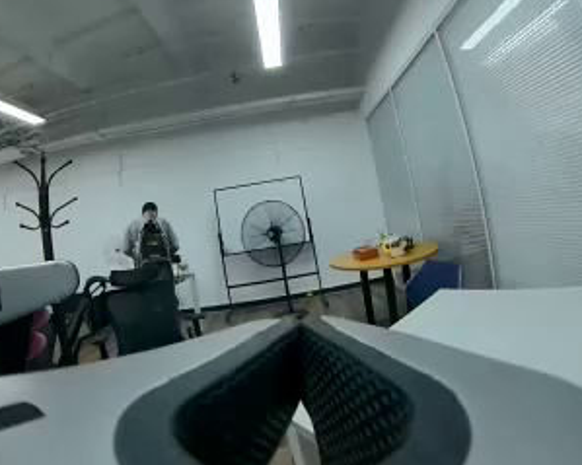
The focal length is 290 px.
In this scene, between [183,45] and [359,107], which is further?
[359,107]

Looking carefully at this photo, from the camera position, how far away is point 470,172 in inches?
74.27

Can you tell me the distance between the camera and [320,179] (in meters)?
4.358

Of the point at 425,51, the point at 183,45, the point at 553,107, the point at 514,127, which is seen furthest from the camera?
the point at 183,45

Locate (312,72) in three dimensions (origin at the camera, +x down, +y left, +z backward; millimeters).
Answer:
(-2513, -331, -4210)

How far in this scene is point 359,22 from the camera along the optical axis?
329.0cm

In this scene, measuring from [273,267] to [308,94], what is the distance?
2.485 metres

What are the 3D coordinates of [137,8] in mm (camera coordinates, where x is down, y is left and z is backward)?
(-2590, 1897, -2681)

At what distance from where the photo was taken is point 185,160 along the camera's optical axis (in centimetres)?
445.8

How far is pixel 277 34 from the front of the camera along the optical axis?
236.6 centimetres

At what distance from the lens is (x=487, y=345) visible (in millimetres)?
791

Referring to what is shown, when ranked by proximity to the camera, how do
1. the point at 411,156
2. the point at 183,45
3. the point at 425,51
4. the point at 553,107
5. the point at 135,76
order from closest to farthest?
1. the point at 553,107
2. the point at 425,51
3. the point at 411,156
4. the point at 183,45
5. the point at 135,76

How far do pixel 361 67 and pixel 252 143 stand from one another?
6.578ft

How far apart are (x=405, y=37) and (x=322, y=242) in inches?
115.95

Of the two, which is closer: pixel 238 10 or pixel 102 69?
pixel 238 10

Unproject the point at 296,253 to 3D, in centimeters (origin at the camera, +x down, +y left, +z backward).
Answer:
(31.0, -8.3, -426.1)

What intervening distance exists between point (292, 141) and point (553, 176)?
3.661 metres

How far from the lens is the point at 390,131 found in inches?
128.83

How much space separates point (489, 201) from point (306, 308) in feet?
9.326

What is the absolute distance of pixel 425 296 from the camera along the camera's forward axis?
173.5cm

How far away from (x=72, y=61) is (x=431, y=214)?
5.228 meters

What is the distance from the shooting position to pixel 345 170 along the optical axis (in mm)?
4326
